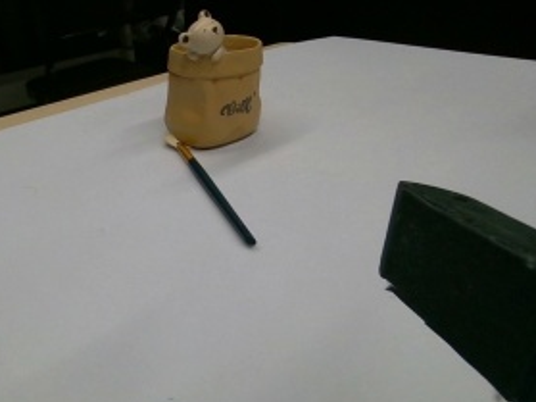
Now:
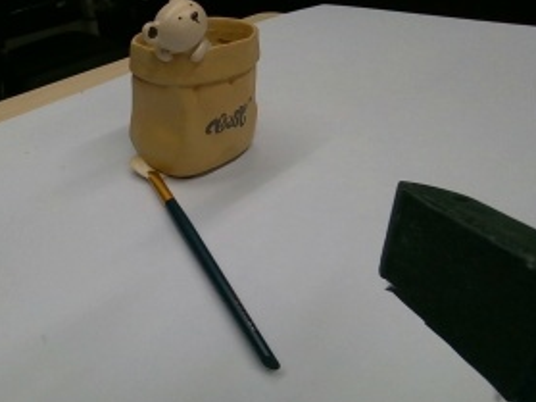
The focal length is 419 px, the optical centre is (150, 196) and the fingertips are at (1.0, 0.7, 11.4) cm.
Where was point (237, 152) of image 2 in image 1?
[244, 134]
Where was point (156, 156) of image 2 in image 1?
[183, 131]
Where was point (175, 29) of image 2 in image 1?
[201, 38]
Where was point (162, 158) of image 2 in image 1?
[187, 132]
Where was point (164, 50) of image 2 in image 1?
[193, 53]
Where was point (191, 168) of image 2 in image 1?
[209, 140]
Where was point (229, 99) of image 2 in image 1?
[238, 90]
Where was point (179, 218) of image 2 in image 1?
[198, 170]
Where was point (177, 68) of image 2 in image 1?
[202, 65]
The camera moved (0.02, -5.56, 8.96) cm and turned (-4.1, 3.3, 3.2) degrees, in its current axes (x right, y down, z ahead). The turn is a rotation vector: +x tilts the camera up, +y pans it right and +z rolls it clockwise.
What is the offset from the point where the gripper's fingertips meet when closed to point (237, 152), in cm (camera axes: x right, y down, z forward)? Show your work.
In image 1: (244, 134)
Lens distortion: small
With the camera's turn undone = (244, 134) rotated by (4.1, -3.3, -3.2) degrees = (216, 99)
Shift in y = 99 − 152 = -53 px
Pixels from centre = 99 − 196 = -97 px
Depth = (focal length × move down − pixels from centre × move ahead) / shift = (419 × (-5.56) − (-97) × 8.96) / (-53) = (-2329.64 − (-869.12)) / (-53) = -1460.52 / (-53) = 27.6 cm
Right of the camera = (x − centre x) × depth / focal length = (237 − 150) × 27.6 / 419 = 5.7 cm
Down from the camera = (y − centre y) × depth / focal length = (152 − 196) × 27.6 / 419 = -2.9 cm
Offset = (right, down, depth) − fingertips = (5.7, -2.9, 27.6) − (1.0, 0.7, 11.4) = (4.7, -3.6, 16.2) cm
If I closed now, would that point be between the fingertips? no
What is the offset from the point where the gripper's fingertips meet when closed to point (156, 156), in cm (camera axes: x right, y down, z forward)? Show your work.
In image 1: (183, 131)
Lens distortion: small
With the camera's turn undone = (183, 131) rotated by (4.1, -3.3, -3.2) degrees = (155, 99)
Shift in y = 99 − 156 = -57 px
Pixels from centre = 99 − 196 = -97 px
Depth = (focal length × move down − pixels from centre × move ahead) / shift = (419 × (-5.56) − (-97) × 8.96) / (-57) = (-2329.64 − (-869.12)) / (-57) = -1460.52 / (-57) = 25.6 cm
Right of the camera = (x − centre x) × depth / focal length = (156 − 150) × 25.6 / 419 = 0.4 cm
Down from the camera = (y − centre y) × depth / focal length = (156 − 196) × 25.6 / 419 = -2.4 cm
Offset = (right, down, depth) − fingertips = (0.4, -2.4, 25.6) − (1.0, 0.7, 11.4) = (-0.6, -3.1, 14.2) cm
If I closed now, would that point be between the fingertips? no
